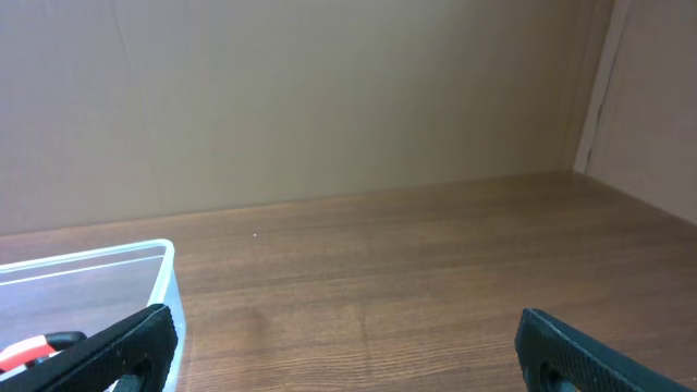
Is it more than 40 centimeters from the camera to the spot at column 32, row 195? yes
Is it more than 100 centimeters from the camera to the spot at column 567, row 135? no
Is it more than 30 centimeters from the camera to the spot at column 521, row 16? yes
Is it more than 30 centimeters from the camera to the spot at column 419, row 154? yes
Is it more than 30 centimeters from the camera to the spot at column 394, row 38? yes
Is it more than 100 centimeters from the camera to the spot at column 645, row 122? no
